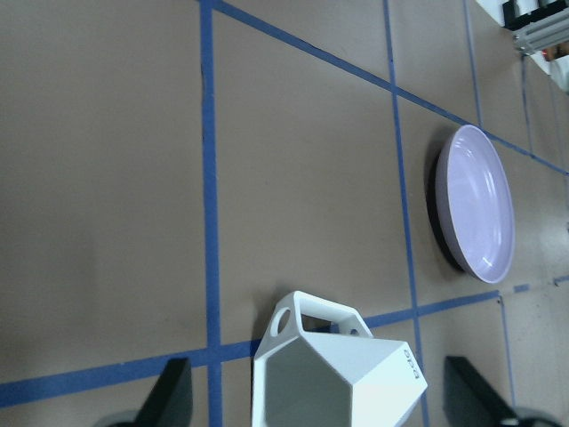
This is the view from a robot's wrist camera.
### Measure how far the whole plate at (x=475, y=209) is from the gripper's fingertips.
~0.450 meters.

